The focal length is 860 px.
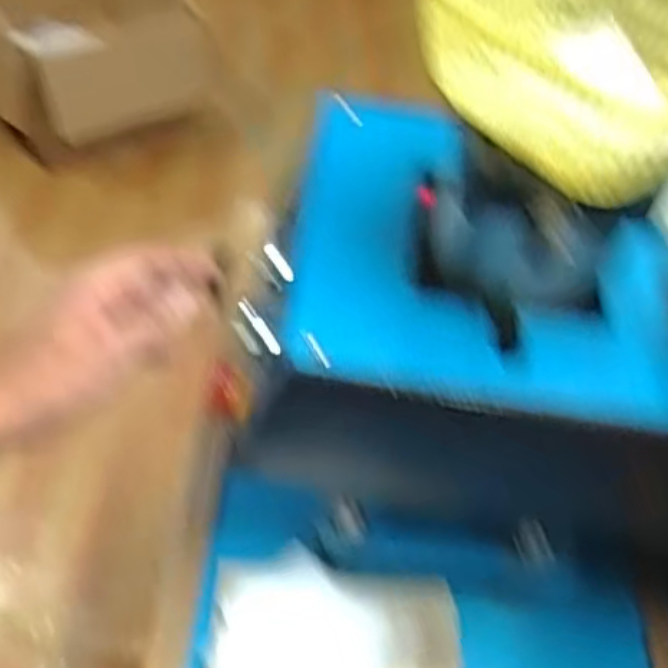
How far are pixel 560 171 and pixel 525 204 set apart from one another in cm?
4.7

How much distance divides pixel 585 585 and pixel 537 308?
0.828 feet

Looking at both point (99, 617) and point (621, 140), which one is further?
point (99, 617)

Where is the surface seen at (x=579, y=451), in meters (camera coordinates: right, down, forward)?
(0.175, 0.085, 0.624)

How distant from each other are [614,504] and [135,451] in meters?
1.04

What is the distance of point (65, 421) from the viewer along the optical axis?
152.0 cm

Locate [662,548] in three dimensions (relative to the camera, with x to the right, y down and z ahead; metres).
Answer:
(0.244, 0.160, 0.651)

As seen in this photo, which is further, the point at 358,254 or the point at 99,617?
the point at 99,617

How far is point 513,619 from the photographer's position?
2.104ft

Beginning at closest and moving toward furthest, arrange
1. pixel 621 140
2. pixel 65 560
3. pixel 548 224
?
pixel 621 140 → pixel 548 224 → pixel 65 560

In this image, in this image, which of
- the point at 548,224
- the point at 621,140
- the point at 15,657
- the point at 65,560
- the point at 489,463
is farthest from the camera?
the point at 65,560

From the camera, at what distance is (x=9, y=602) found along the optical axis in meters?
1.44

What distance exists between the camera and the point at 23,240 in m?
1.99

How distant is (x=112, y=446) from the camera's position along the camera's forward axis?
151.7 cm

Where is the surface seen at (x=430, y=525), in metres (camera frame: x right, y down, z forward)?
(0.071, 0.143, 0.642)

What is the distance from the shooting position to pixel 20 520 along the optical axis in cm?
152.4

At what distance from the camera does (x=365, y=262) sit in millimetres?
550

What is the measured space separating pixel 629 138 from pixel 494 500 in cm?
32.7

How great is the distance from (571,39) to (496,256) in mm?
134

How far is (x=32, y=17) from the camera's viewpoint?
2.50 metres

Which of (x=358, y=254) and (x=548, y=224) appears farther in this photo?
(x=358, y=254)

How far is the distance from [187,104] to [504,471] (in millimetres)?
1694

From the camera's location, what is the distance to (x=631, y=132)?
0.38m
